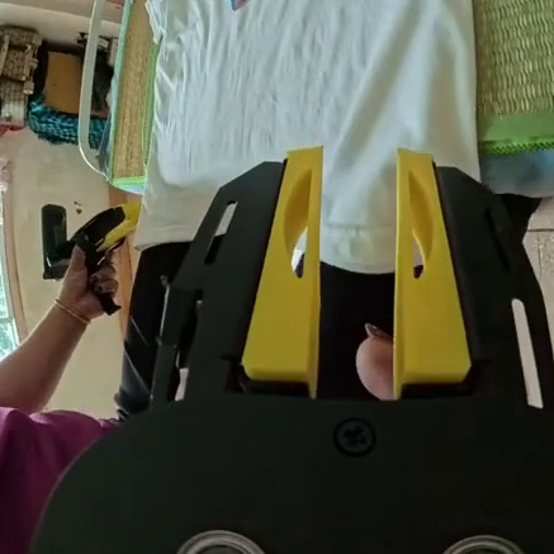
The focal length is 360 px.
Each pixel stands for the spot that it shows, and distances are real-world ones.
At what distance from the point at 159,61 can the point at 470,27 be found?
0.543 meters

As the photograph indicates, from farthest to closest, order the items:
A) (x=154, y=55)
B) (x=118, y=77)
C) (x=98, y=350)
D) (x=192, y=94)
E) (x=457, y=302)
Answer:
(x=98, y=350), (x=118, y=77), (x=154, y=55), (x=192, y=94), (x=457, y=302)

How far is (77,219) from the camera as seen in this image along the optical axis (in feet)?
9.082

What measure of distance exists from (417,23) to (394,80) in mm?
41

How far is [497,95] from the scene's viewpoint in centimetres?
14.8

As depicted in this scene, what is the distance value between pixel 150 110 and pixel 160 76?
0.093m

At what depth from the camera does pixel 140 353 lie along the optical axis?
494mm

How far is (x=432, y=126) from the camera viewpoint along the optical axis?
6.89 inches

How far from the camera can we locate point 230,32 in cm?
36.3

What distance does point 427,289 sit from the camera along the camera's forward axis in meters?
0.073

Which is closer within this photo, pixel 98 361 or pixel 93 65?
pixel 93 65

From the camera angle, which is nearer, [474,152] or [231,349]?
[231,349]

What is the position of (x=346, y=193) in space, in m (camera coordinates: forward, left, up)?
(0.230, -0.046, 0.054)

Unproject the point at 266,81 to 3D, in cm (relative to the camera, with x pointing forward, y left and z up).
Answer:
(31.0, 1.6, 18.4)

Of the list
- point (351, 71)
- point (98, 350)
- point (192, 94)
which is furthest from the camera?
point (98, 350)

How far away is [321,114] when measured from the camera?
256 millimetres

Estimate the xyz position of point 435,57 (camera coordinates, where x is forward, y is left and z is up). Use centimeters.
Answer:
(16.5, -9.0, 12.5)

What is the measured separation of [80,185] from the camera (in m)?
2.704

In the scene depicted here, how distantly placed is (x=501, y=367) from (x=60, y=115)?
252.7 cm

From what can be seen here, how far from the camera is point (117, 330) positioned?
318.8 centimetres

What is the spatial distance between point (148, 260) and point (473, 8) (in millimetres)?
493

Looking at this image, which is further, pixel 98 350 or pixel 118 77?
pixel 98 350

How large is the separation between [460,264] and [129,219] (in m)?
0.574
